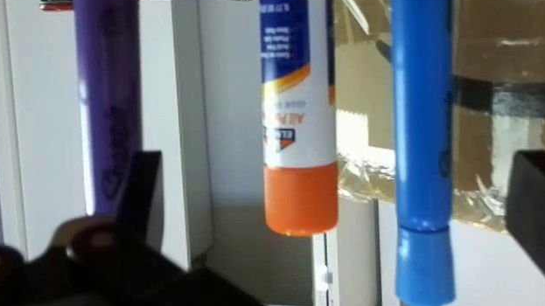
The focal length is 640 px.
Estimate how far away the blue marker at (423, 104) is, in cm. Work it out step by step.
True size ~ 1.7 cm
Endpoints: (393, 105), (452, 104)
Size in pixels = sqrt((452 - 393)**2 + (105 - 104)**2) = 59 px
Depth = focal length * true size / size in pixels = 640 * 1.7 / 59 = 18.4 cm
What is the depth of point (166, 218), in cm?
244.0
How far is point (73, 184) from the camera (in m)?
2.52
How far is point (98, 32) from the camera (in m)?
0.17
